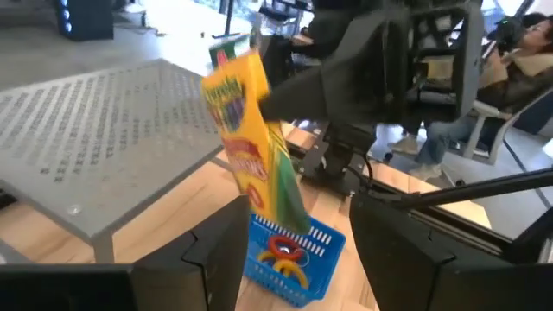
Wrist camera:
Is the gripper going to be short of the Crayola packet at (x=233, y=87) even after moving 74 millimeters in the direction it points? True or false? False.
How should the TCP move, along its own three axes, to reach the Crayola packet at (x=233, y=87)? Move the gripper 1.3 inches left, 1.6 inches up and 2.2 inches forward.
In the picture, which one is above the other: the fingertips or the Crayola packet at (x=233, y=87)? The Crayola packet at (x=233, y=87) appears above the fingertips in the picture.
